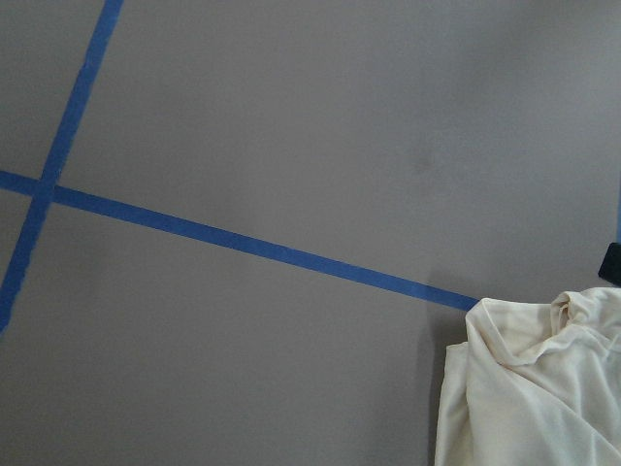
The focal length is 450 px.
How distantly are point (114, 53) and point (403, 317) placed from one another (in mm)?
245

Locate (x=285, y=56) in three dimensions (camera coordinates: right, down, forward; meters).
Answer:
(-0.017, -0.119, 0.301)

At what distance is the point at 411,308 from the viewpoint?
300mm

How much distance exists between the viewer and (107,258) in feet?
0.844

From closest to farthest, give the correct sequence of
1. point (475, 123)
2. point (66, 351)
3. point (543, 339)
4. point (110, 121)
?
point (66, 351) → point (110, 121) → point (543, 339) → point (475, 123)

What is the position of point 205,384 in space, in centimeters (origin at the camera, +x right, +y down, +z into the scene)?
(-6.1, 8.7, 26.2)

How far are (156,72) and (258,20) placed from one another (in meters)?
0.077

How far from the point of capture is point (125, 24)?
0.277m

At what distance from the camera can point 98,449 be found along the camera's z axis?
24.4 cm

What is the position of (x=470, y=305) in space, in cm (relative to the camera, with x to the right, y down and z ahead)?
(11.0, 4.8, 31.1)

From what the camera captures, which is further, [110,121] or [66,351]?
[110,121]

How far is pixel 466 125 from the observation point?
32.9 cm

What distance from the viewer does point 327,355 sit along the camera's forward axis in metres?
0.281

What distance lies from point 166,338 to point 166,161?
0.343 feet

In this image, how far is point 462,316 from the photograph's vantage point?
1.012ft

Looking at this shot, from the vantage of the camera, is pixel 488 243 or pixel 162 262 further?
pixel 488 243

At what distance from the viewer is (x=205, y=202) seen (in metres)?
0.275

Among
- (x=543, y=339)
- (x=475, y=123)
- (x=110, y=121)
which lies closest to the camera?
(x=110, y=121)

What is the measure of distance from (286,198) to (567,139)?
23.0 centimetres

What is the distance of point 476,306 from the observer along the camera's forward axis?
0.294m

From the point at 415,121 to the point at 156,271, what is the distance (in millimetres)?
201

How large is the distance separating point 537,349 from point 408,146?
16.0 centimetres
